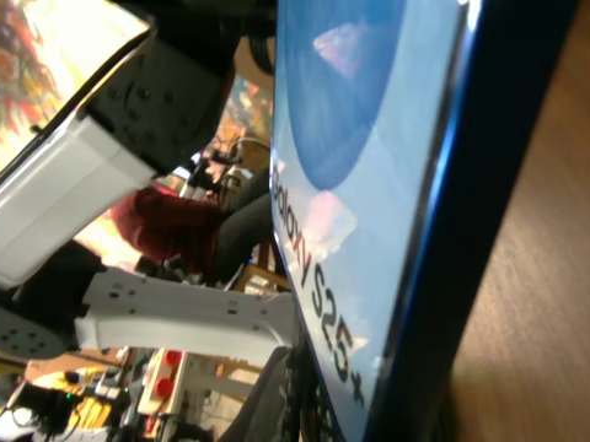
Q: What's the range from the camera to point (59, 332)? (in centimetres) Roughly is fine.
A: 34
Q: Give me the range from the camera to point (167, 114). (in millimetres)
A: 226
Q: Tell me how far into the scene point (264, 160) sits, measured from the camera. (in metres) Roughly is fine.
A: 2.87
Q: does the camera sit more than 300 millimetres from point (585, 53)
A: yes
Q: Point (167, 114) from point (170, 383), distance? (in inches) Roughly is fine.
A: 59
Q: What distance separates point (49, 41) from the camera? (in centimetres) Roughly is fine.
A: 248
